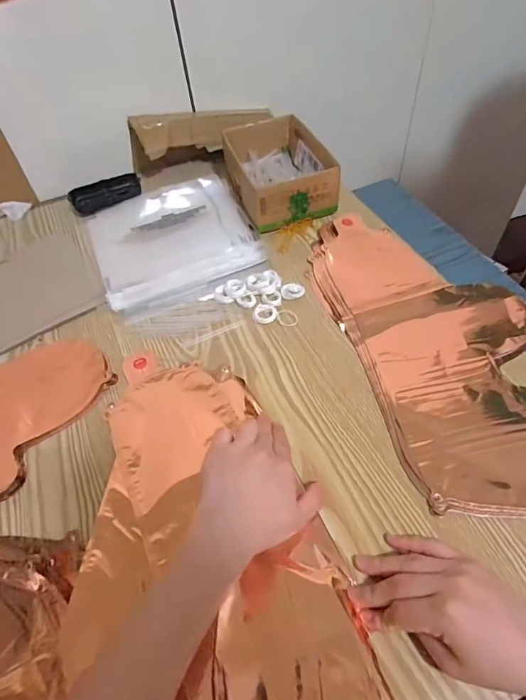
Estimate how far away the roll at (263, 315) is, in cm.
50.5
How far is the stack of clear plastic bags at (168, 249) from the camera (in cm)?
60.2
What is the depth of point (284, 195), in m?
0.61
